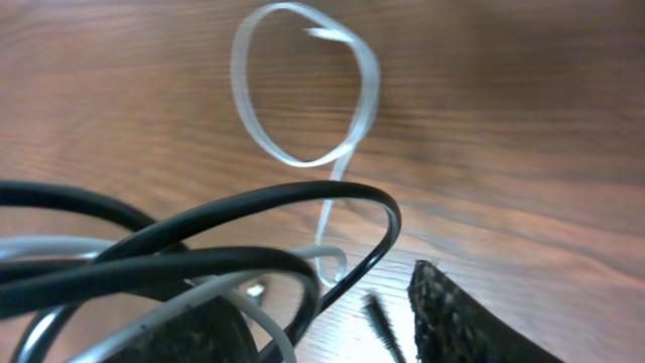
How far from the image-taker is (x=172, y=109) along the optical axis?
0.31m

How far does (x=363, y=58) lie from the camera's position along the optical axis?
0.23 m

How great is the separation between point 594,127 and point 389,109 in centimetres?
11.1

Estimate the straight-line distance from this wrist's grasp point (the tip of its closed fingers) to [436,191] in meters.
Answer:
0.14

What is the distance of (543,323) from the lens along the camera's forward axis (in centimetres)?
17.8

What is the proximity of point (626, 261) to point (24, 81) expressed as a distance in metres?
0.64

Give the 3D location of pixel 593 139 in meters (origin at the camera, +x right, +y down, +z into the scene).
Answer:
(0.145, -0.021, 0.171)

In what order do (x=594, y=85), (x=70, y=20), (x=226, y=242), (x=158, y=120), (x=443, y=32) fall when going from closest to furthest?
(x=594, y=85), (x=443, y=32), (x=226, y=242), (x=158, y=120), (x=70, y=20)

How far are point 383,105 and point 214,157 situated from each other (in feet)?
0.50

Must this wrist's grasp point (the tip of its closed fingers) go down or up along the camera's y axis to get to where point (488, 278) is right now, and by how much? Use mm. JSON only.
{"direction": "down", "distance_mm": 23}

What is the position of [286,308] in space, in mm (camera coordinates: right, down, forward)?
(-25, 98, 249)

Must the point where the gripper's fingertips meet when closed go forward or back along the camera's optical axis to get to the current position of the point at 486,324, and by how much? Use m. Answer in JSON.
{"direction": "back", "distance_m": 0.030}

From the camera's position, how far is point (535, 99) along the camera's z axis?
0.18 metres

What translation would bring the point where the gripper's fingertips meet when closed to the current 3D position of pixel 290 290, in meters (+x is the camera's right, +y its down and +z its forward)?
(-0.022, 0.049, 0.153)

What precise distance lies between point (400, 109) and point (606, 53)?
0.357 ft

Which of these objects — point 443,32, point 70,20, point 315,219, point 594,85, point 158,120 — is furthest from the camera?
point 70,20

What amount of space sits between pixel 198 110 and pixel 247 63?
6.5 centimetres

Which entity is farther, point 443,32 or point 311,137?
point 311,137

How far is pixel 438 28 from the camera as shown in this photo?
0.679 feet

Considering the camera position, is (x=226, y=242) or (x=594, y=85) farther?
(x=226, y=242)

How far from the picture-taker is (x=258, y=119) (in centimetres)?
26.6

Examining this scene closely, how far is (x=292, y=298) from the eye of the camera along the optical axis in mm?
246

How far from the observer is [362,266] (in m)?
0.22

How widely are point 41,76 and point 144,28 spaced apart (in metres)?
0.20

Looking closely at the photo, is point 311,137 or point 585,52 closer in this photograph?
point 585,52

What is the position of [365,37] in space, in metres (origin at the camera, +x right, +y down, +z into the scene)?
(0.032, -0.099, 0.228)

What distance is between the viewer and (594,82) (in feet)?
0.56
